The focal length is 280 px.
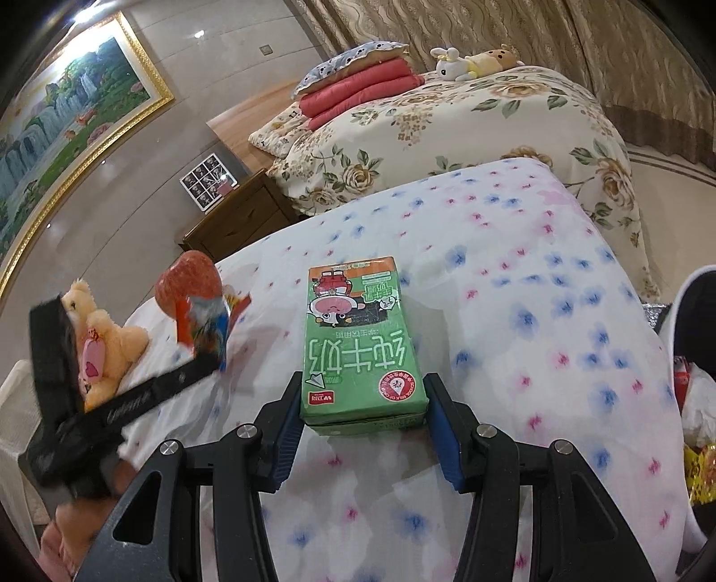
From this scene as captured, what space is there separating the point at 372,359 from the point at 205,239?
1227 mm

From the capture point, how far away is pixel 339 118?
3.077 ft

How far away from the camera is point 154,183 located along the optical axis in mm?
1059

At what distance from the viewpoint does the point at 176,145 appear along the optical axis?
1.074 metres

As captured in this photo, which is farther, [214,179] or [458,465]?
[214,179]

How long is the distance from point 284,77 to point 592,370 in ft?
7.279

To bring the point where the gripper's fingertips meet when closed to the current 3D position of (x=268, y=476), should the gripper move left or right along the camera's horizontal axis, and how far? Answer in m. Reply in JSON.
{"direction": "left", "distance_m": 0.027}

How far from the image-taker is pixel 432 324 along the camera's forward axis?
14.4cm

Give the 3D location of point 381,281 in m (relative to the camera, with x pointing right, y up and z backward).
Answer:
(0.009, 0.013, -0.139)

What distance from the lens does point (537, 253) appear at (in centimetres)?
14.0

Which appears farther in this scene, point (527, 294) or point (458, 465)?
point (527, 294)

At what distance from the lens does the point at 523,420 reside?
0.090 metres

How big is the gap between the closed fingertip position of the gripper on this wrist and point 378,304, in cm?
3.8

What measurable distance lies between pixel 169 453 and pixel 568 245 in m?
0.212

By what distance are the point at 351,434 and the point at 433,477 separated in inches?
1.70

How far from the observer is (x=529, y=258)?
0.463 ft

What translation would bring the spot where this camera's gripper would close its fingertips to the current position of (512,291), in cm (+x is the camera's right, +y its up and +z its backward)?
(7.8, 4.5, -0.3)

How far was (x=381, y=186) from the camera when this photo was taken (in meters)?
0.902

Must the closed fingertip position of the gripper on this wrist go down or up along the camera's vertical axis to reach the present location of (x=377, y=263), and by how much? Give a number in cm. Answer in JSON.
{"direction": "up", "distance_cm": 6.0}

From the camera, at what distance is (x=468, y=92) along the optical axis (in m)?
0.590

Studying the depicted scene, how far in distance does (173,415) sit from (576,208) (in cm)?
38.1

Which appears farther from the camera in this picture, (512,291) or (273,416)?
(512,291)

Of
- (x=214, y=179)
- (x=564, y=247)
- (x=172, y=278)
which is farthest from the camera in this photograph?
(x=214, y=179)

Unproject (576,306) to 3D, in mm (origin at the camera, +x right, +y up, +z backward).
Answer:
(107, 0, -108)

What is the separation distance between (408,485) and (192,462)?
0.083m

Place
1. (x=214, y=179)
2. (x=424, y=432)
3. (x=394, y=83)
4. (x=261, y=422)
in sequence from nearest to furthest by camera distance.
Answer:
(x=261, y=422), (x=424, y=432), (x=394, y=83), (x=214, y=179)

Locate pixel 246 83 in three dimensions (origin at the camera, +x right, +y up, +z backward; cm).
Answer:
(-76.7, 145.9, -122.8)
